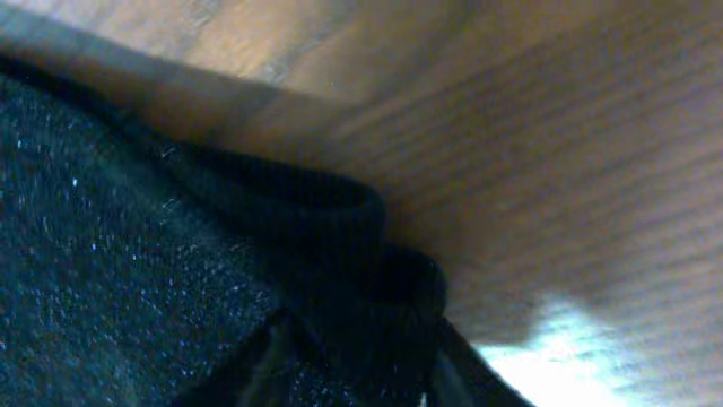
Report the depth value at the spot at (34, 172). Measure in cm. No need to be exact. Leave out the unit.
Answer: 12
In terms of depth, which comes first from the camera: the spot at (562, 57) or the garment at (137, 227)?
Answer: spot at (562, 57)
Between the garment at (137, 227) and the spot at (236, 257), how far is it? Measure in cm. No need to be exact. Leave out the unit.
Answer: 4
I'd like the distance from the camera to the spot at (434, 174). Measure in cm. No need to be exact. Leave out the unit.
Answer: 9
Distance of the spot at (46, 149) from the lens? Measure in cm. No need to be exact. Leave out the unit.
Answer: 11
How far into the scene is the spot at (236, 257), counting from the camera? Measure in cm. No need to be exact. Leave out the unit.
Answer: 9
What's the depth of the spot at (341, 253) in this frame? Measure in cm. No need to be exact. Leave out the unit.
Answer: 9
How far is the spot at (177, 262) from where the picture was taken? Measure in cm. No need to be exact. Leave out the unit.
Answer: 11
